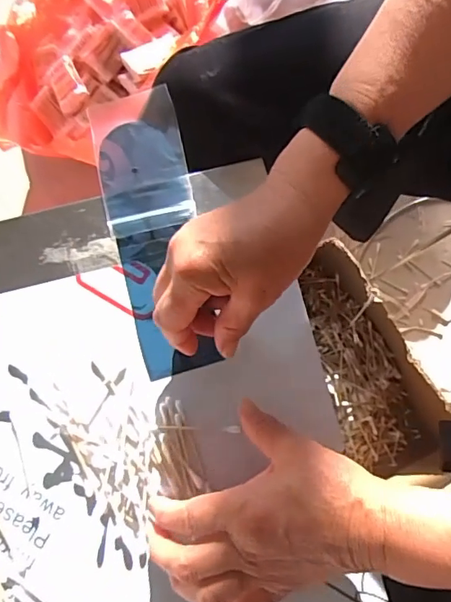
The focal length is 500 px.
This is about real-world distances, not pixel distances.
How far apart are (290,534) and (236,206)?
19.3 centimetres

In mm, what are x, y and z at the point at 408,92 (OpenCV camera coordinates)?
(97, -111, 261)

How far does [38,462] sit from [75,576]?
0.08m

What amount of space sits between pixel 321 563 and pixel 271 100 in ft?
1.01

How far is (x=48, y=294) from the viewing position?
1.225 ft

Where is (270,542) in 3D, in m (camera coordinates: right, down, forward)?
(0.026, 0.138, 0.284)

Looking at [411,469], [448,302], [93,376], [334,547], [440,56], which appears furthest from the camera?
[448,302]

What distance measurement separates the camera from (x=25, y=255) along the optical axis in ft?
1.24

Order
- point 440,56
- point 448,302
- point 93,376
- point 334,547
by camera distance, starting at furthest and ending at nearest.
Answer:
point 448,302 → point 93,376 → point 334,547 → point 440,56

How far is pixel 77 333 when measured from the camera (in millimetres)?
367

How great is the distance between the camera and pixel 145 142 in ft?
1.27

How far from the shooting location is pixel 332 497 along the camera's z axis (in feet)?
0.93

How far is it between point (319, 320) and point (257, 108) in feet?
1.42

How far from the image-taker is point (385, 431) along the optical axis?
76.1 centimetres

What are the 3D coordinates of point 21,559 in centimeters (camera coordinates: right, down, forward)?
(-13.9, 17.6, 34.3)

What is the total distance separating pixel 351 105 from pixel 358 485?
0.21 metres

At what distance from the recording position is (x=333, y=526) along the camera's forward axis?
0.28 meters

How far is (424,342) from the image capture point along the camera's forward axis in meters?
0.81

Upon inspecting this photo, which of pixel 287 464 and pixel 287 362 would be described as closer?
pixel 287 464

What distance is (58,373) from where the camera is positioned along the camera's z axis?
14.17 inches

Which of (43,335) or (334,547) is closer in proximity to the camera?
(334,547)

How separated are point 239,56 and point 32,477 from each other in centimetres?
33.8

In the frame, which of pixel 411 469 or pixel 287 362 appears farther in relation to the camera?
pixel 411 469
